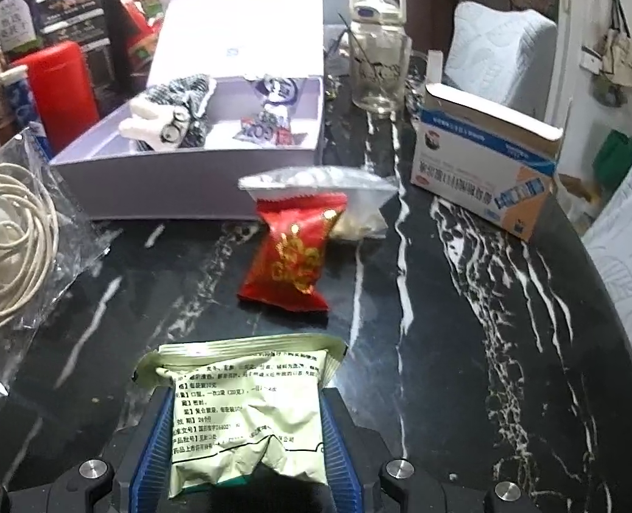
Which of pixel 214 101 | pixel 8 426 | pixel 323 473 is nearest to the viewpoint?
pixel 323 473

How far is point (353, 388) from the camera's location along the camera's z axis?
0.172 m

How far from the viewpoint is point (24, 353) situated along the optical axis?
173mm

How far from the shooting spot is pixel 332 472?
8.9 centimetres

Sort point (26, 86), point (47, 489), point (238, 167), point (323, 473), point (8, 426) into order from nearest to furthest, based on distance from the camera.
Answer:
point (47, 489) < point (323, 473) < point (8, 426) < point (238, 167) < point (26, 86)

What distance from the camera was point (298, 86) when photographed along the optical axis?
35.5 centimetres

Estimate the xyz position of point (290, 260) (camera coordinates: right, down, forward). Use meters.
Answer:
(-0.013, 0.002, 0.195)

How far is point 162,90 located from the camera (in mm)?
349

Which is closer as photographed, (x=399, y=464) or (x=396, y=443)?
(x=399, y=464)

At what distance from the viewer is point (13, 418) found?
0.454 feet

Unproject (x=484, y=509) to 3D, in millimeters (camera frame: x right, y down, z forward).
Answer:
(42, 55, 66)

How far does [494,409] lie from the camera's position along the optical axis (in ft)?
0.534

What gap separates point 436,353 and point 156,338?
15.3 centimetres

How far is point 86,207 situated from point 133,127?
9.6 cm

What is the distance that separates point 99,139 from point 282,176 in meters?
0.231

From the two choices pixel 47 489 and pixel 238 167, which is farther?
pixel 238 167

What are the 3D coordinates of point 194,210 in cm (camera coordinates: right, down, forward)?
(-9.1, -3.6, 27.4)

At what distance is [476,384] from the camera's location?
0.175m

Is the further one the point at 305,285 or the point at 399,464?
the point at 305,285

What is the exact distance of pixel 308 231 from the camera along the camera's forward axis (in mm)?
197

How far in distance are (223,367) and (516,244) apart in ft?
0.816

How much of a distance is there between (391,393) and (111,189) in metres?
0.249

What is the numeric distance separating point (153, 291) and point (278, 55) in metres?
0.339
